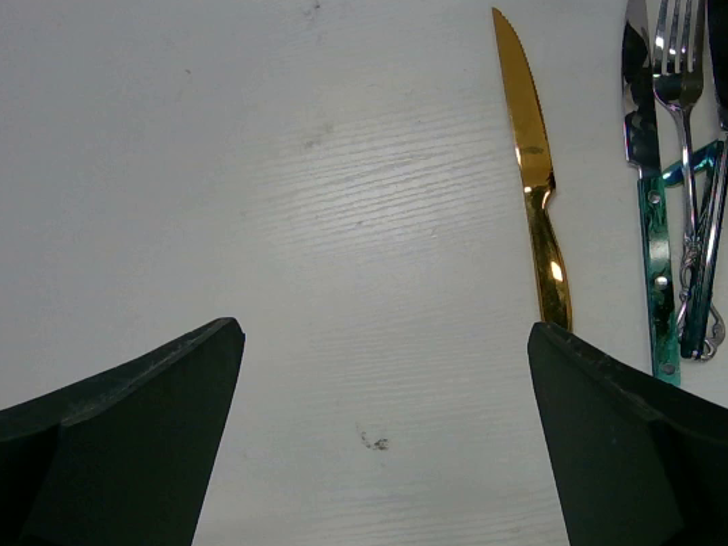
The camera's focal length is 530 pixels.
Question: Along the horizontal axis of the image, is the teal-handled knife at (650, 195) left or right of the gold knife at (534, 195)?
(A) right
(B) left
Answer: (A)

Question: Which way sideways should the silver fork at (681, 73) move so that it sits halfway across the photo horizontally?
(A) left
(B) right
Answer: (A)

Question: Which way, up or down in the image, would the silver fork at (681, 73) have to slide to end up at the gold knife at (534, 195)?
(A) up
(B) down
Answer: (B)

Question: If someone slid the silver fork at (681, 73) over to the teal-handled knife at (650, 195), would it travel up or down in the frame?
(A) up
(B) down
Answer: (B)

